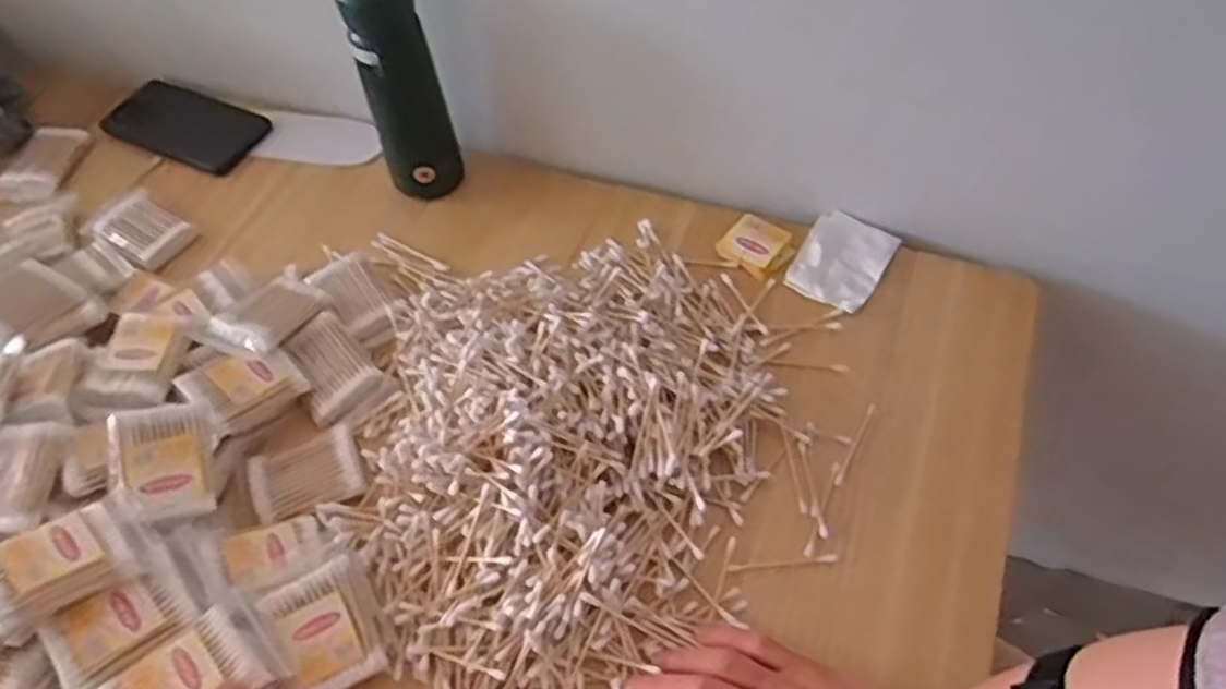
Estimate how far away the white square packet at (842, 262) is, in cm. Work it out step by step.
Edges: (863, 222), (817, 302)
Actual span across the line of sight ≈ 6.9 cm
Span in pixels = √((863 - 817)² + (302 - 222)²) = 92 px
Focal length ≈ 850 px
Distance = focal length · actual span / span in pixels = 850 · 6.9 / 92 = 63.8 cm
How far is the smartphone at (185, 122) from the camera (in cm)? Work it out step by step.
Edges: (100, 123), (272, 128)
Actual span across the line of sight ≈ 15.7 cm
Span in pixels = √((272 - 100)² + (128 - 123)²) = 172 px
Distance = focal length · actual span / span in pixels = 850 · 15.7 / 172 = 77.6 cm
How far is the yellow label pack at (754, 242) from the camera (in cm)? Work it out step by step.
Edges: (728, 229), (786, 262)
Actual span across the line of sight ≈ 5.2 cm
Span in pixels = √((786 - 728)² + (262 - 229)²) = 67 px
Distance = focal length · actual span / span in pixels = 850 · 5.2 / 67 = 66.0 cm
